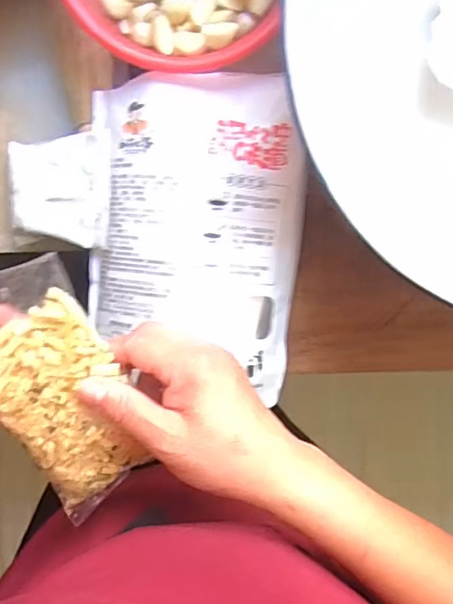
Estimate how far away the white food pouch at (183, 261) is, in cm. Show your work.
Edges: (276, 75), (267, 407)
Actual size ≈ 24.2 cm
Size in the image = √((276 − 267)² + (407 − 75)²) = 332 px
Focal length ≈ 530 px
Distance = focal length × actual size / size in the image = 530 × 24.2 / 332 = 38.6 cm
